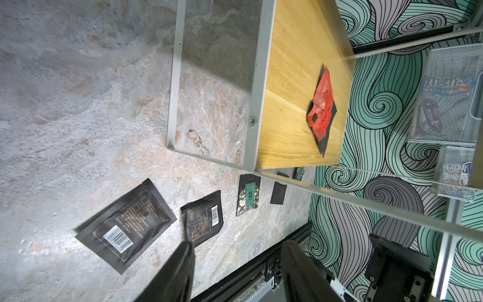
Determine how far the end effector tips are from the barcode bag at pixel 131,224. (Unit: cm)
Answer:
Around 19.0 centimetres
